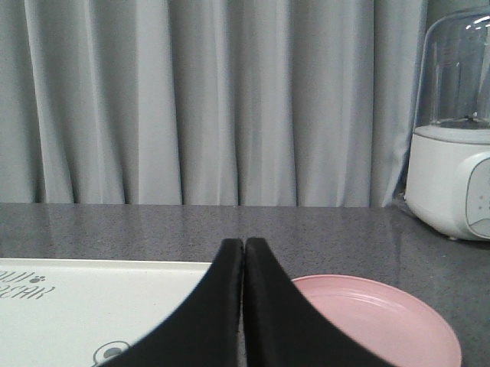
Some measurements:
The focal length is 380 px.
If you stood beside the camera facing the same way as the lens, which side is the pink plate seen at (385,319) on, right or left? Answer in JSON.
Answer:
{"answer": "right"}
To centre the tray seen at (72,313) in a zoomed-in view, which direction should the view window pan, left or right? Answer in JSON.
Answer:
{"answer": "left"}
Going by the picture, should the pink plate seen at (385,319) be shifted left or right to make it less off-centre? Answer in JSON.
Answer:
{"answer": "left"}
